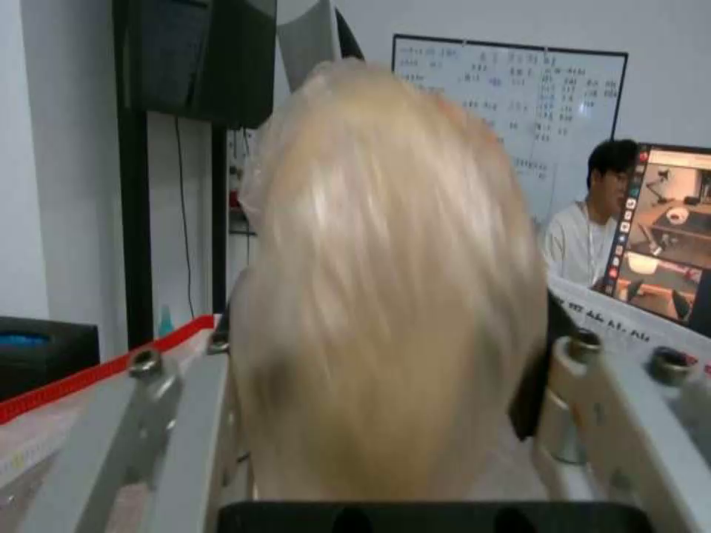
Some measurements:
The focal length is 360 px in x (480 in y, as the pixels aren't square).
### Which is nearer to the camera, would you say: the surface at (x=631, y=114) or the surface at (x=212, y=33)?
The surface at (x=212, y=33).

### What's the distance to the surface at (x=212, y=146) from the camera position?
1.27 meters.

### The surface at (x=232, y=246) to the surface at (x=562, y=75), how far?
2.42 meters.

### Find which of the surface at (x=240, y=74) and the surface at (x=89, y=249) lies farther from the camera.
The surface at (x=240, y=74).

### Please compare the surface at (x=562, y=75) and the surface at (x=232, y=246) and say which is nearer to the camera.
The surface at (x=232, y=246).

